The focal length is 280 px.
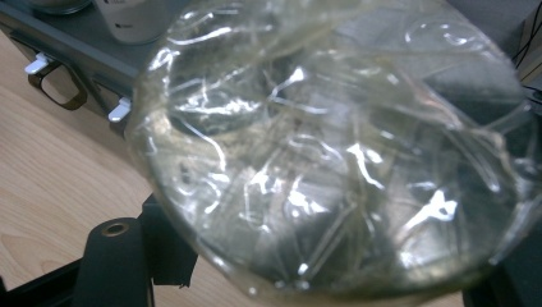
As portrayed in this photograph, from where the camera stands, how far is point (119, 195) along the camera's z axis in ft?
0.943

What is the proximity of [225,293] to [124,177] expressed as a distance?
0.531 ft

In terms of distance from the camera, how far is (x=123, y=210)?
28.0 cm

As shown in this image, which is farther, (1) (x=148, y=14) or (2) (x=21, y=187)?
(2) (x=21, y=187)

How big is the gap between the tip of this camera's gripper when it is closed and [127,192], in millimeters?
240

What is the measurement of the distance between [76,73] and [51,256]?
0.170 meters

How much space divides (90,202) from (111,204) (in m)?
0.022

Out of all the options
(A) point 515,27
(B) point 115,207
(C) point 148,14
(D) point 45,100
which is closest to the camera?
(C) point 148,14

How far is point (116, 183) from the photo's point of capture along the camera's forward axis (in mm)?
294

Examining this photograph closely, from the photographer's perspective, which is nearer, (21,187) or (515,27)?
(21,187)

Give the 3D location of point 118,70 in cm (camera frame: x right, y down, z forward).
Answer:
(-11.3, -6.1, 20.6)

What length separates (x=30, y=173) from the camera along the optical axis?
0.987 ft

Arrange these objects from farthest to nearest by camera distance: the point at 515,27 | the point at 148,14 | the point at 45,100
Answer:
the point at 515,27 → the point at 45,100 → the point at 148,14

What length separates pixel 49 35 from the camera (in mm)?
223

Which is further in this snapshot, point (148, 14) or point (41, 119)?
point (41, 119)

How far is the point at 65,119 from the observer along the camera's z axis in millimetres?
339

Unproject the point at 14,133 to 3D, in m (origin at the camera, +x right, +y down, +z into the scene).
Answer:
(-0.303, -0.023, 0.328)

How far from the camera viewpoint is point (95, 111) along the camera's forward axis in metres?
0.327

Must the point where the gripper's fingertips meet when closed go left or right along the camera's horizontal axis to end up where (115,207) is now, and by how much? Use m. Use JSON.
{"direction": "left", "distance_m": 0.166}

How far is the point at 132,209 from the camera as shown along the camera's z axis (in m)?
0.281

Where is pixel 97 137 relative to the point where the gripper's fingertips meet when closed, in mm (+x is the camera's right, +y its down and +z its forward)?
(-212, -25, 213)

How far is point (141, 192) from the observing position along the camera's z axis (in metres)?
0.290

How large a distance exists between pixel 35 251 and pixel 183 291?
14.6 centimetres

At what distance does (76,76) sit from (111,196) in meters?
0.121

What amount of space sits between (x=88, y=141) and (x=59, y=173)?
0.149 ft

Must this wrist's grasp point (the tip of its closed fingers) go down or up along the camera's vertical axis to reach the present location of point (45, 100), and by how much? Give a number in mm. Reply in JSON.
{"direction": "up", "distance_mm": 74}

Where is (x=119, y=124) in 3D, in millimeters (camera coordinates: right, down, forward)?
(-123, -23, 225)
